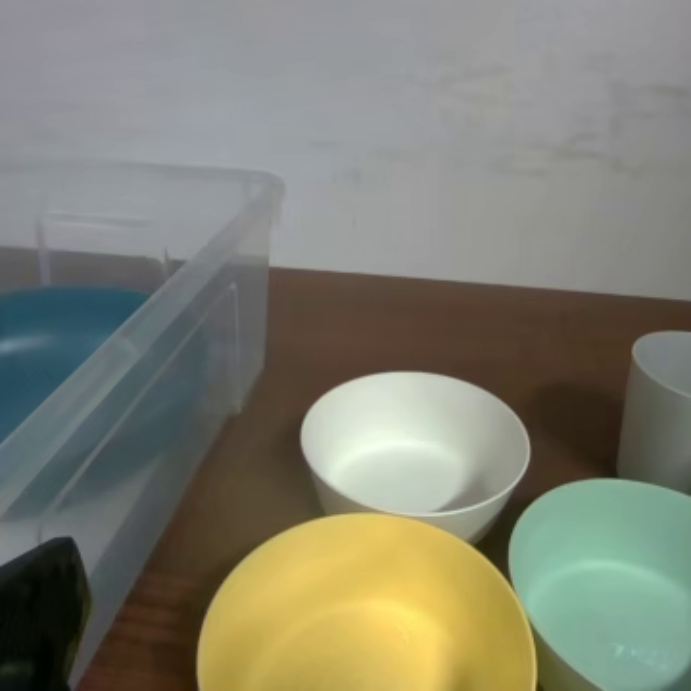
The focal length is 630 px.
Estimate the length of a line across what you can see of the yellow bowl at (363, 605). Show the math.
Actual span ≈ 11.6 cm
Edges: (212, 602), (519, 602)
Span in pixels = 519 - 212 = 307 px
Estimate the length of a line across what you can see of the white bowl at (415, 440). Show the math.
Actual span ≈ 11.7 cm
Edges: (302, 428), (524, 471)
Span in pixels = √((524 - 302)² + (471 - 428)²) = 226 px
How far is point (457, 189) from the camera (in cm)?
57.6
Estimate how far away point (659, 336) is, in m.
0.36
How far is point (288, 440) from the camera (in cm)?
39.3
